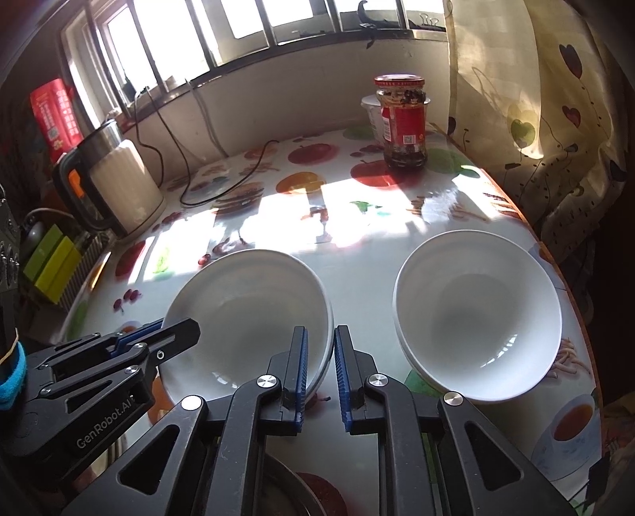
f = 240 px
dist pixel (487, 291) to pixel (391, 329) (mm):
78
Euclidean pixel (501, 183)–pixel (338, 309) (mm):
408
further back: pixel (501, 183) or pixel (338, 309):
pixel (501, 183)
